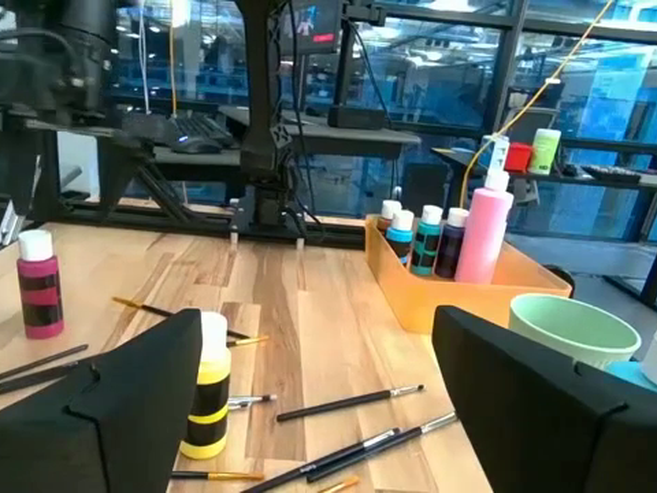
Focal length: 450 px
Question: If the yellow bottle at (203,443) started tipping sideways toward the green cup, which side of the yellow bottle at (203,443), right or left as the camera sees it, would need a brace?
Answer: right

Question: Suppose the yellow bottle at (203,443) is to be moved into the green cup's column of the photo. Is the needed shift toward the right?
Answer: yes

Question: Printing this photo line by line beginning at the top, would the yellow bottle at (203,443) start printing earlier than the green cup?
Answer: no

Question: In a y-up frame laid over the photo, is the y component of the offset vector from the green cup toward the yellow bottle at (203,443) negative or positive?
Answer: negative

